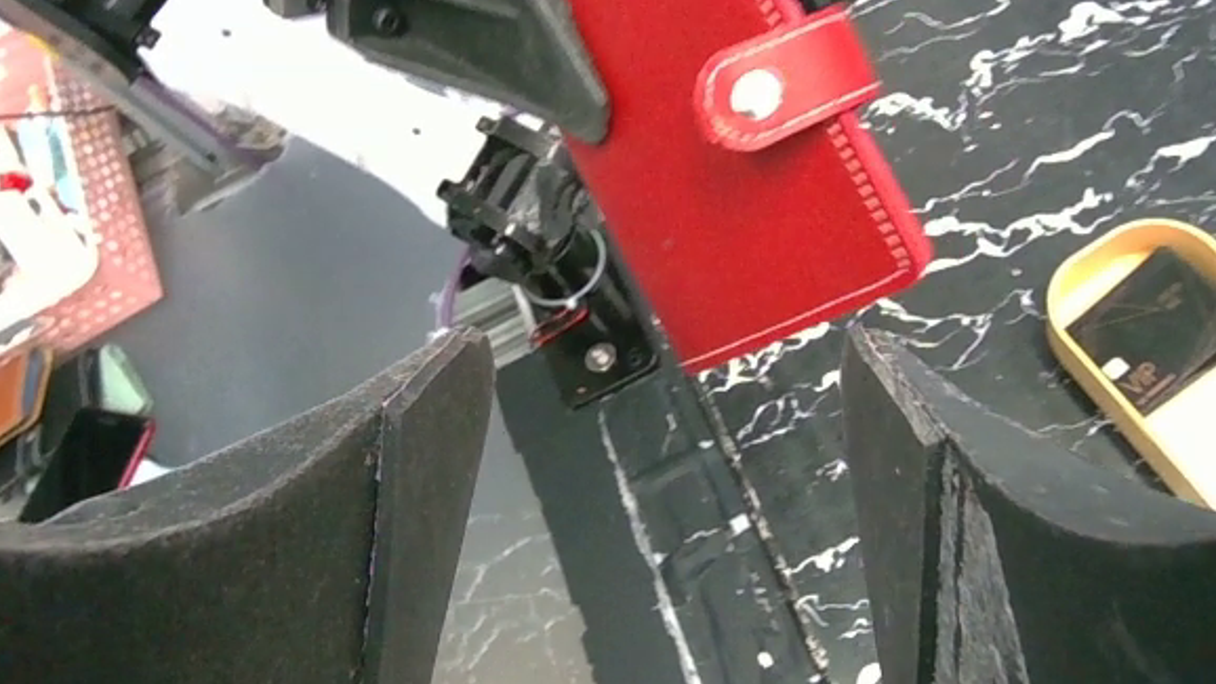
Quick check: width of the black card? Reply in plain English.
Answer: The black card: about 8.0 cm.
Is the black card or is the red card holder the farther one from the camera? Reply in plain English.
Answer: The black card, by depth.
how far apart the black card located at [1162, 329] and the red card holder located at [754, 203]
Reply in plain English.
Answer: 38.5 cm
